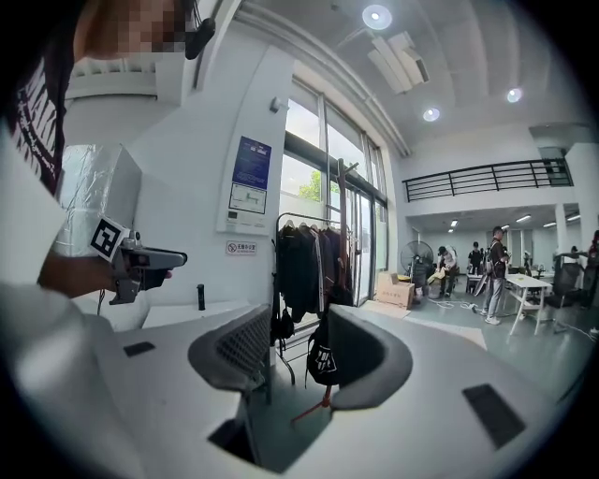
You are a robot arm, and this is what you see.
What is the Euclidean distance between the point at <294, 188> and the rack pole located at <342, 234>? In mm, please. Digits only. 1327
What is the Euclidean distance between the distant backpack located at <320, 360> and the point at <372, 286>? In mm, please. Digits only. 2993
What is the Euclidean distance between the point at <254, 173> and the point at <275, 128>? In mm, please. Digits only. 616
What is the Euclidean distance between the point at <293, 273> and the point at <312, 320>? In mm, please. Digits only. 1318
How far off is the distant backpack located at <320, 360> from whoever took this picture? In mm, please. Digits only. 513
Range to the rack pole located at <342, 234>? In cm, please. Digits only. 68.6
